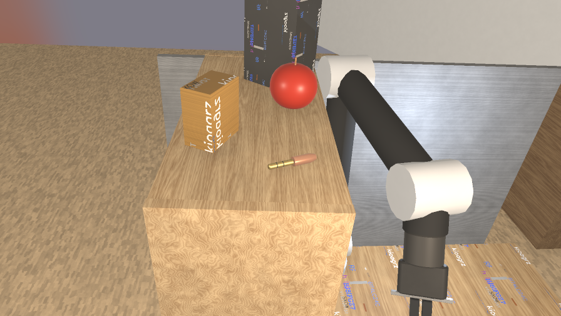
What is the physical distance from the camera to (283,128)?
0.507 metres

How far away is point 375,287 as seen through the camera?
1071mm

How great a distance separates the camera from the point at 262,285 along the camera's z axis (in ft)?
1.407

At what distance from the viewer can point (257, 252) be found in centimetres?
40.0

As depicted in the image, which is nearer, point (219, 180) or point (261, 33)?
point (219, 180)

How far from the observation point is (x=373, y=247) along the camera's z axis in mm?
1197

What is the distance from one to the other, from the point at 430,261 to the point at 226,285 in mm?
356

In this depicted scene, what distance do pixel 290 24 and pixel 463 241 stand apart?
1183 mm

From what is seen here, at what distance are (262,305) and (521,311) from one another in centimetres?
91.2

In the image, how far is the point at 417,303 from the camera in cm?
64.9

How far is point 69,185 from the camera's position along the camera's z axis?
8.333ft

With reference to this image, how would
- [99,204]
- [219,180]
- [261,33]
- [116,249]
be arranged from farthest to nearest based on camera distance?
[99,204] → [116,249] → [261,33] → [219,180]

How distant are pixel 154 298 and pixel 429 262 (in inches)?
62.46

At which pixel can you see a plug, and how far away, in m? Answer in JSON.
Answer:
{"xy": [294, 161], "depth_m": 0.431}

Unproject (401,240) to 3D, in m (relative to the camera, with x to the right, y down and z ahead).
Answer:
(0.426, 0.291, 1.382)

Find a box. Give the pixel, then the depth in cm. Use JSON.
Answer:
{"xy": [210, 110], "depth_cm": 41.8}

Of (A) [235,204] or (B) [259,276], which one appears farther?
(B) [259,276]

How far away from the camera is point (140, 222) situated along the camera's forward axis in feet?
7.518

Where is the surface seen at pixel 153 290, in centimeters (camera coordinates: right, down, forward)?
(-62.1, 64.5, 190.7)
